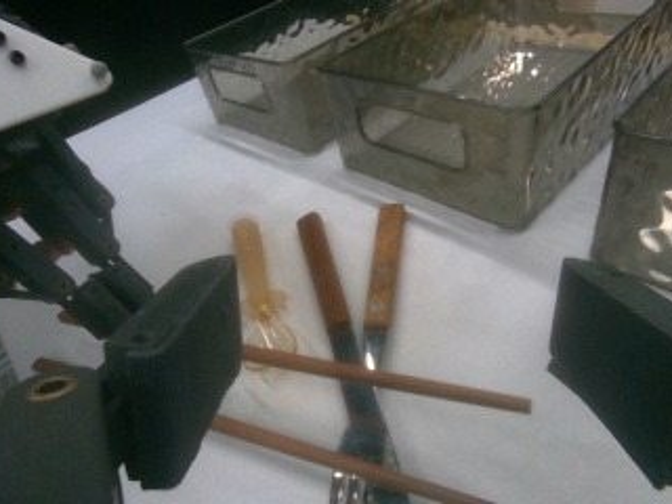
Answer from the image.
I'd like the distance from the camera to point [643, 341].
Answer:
7.3 centimeters.
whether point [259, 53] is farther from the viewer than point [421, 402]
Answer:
Yes.
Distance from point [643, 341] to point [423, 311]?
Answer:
15.8 centimeters.
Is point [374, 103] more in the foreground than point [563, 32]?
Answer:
Yes.
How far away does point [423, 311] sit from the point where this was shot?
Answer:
23.0 centimeters.
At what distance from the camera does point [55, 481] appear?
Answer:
4.6 centimeters.
